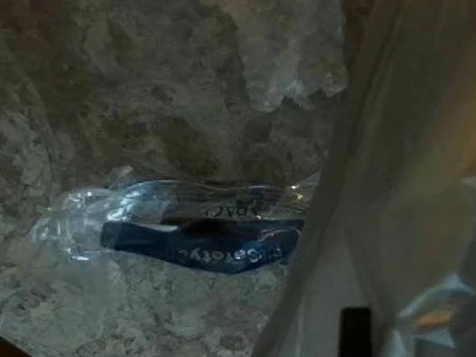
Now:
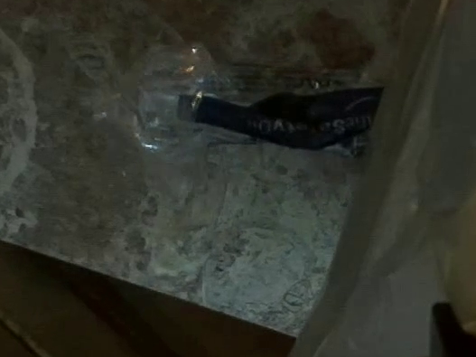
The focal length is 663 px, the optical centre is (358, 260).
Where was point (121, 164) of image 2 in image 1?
out of view
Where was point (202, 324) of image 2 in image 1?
hidden
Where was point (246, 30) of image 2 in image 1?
[103, 109]
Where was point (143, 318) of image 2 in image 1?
hidden
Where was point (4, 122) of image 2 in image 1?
out of view
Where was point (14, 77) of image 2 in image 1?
out of view
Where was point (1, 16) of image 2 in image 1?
out of view
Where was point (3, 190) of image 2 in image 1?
out of view
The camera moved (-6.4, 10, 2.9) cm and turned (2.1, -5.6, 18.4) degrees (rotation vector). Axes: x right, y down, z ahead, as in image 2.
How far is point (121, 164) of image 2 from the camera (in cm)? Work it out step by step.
Match in image 1: out of view, so can't triangulate
Depth by eye ≈ 39.2 cm
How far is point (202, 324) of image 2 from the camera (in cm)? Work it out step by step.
Match in image 1: hidden, so can't triangulate
Depth by eye ≈ 100.6 cm
